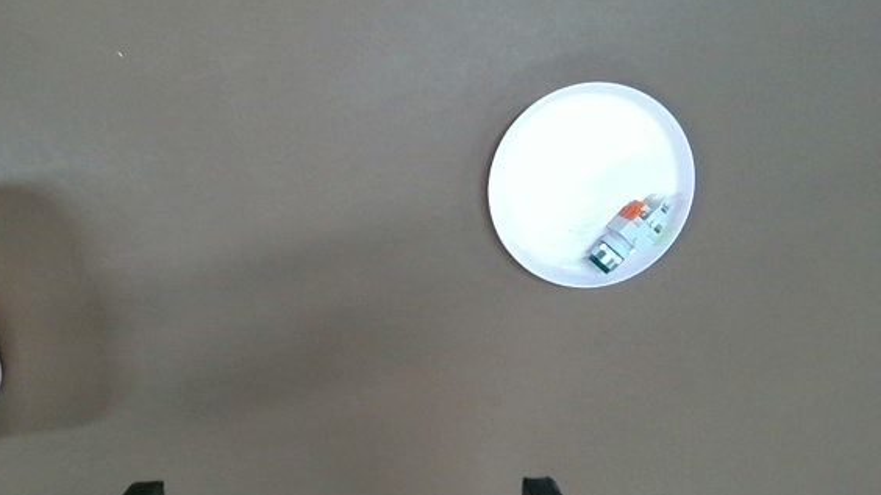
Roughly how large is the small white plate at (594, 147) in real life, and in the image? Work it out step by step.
Real size ≈ 18.5 cm
Edges: (489, 185), (694, 185)
Apparent size = 694 − 489 = 205 px
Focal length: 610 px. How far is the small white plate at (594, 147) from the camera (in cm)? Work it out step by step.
Distance from the camera = focal length × real size / apparent size = 610 × 18.5 / 205 = 55.0 cm
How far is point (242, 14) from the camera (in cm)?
53.7
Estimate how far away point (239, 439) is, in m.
0.630
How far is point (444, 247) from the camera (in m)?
0.578
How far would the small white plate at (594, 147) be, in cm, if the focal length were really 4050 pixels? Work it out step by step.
Distance from the camera = focal length × real size / apparent size = 4050 × 18.5 / 205 = 365.5 cm
